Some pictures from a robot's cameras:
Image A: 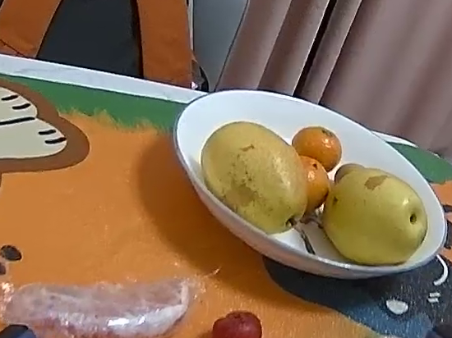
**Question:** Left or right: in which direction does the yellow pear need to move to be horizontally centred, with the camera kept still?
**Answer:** Left.

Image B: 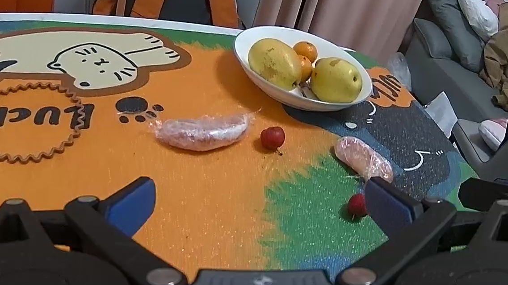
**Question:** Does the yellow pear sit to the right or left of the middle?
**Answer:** Right.

